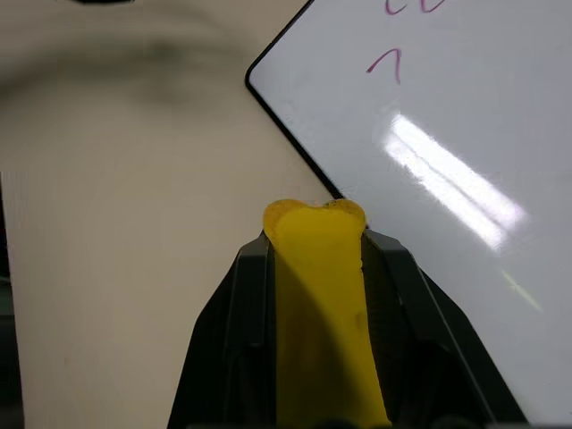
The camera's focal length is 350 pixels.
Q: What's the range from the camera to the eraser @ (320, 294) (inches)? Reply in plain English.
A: Along the camera's viewing axis, the eraser @ (320, 294) is 3.6 inches out.
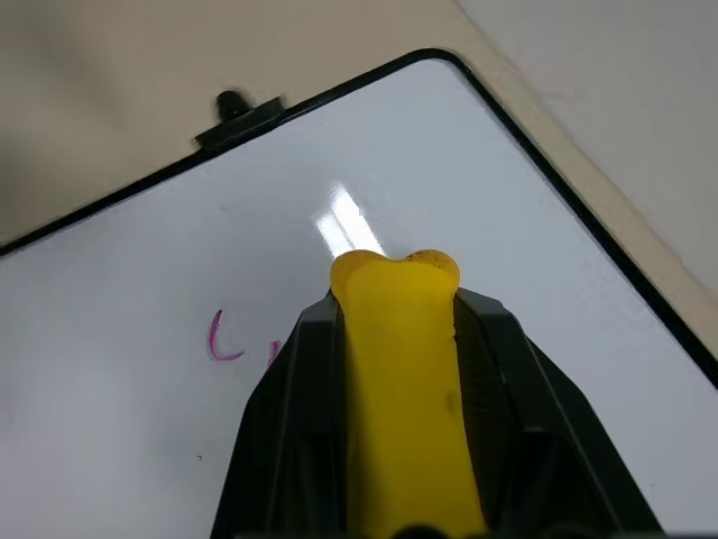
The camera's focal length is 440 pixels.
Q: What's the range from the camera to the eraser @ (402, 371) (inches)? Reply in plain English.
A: Along the camera's viewing axis, the eraser @ (402, 371) is 3.4 inches out.
